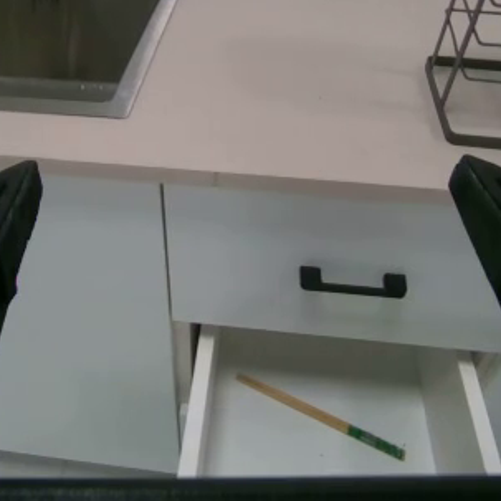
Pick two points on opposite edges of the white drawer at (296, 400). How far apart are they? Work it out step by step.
Physical span: about 32.3 cm
Opposite edges: (188, 401), (481, 399)
Apparent span = sqrt((481 - 188)^2 + (401 - 399)^2) = 293 px
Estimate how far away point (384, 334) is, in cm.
59.1
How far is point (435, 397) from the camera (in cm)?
68.3
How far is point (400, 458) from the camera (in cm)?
67.9
